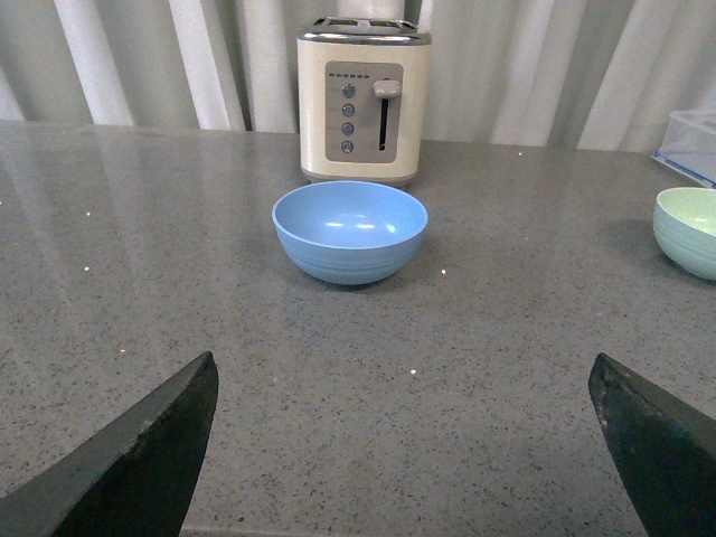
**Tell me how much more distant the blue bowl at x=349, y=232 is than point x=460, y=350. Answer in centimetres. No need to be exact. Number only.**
13

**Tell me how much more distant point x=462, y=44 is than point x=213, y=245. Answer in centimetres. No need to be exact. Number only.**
25

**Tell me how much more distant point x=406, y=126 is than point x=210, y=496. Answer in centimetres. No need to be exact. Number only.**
29

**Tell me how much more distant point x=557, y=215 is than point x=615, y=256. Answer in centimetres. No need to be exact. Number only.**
8

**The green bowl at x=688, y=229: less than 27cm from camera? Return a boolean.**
False

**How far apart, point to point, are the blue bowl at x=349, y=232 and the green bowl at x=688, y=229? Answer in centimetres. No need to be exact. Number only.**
31

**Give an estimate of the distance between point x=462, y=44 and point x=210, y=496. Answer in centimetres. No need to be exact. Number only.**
71

